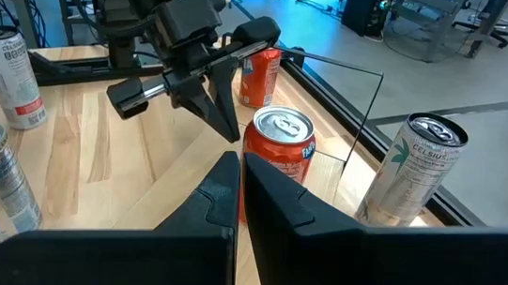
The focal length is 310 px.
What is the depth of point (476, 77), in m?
2.724
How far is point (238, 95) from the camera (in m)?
0.629
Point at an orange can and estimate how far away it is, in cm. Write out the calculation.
Position in the image: (261, 65)
Endpoints: (242, 74), (275, 80)
Size in pixels = √((275 − 242)² + (80 − 74)²) = 34 px
Physical size ≈ 6.1 cm
Depth = focal length × physical size ÷ size in pixels = 310 × 6.1 ÷ 34 = 55.6 cm
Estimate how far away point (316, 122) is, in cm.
56.6
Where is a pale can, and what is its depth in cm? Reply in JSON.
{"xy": [0, 44], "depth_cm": 41.0}
